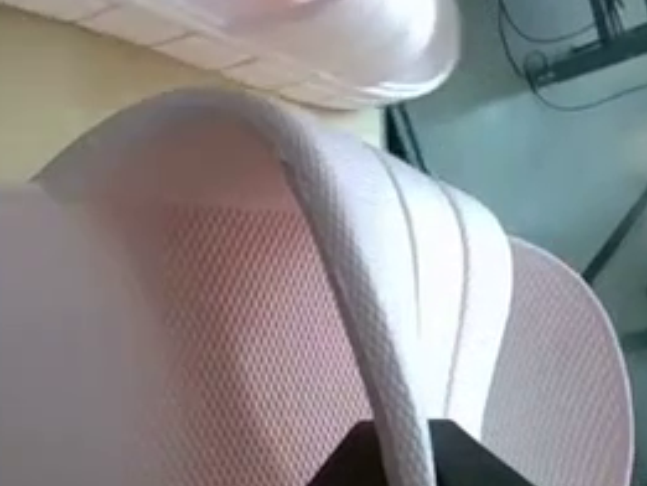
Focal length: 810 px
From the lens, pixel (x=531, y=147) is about 3.03 metres away.
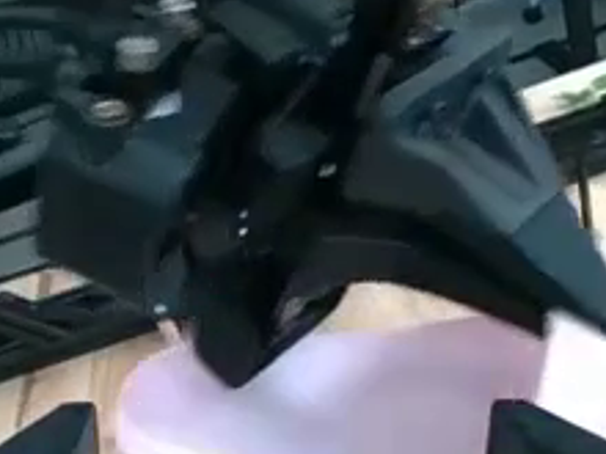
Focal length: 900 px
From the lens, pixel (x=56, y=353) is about 0.67 metres away.
